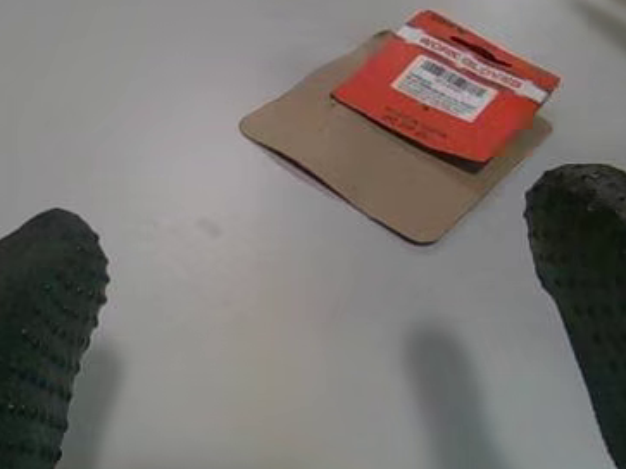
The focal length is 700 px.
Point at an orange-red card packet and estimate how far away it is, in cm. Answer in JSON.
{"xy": [447, 88], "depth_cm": 21.6}
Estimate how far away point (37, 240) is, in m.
0.09
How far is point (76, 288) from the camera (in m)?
0.09
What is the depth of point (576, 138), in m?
0.22
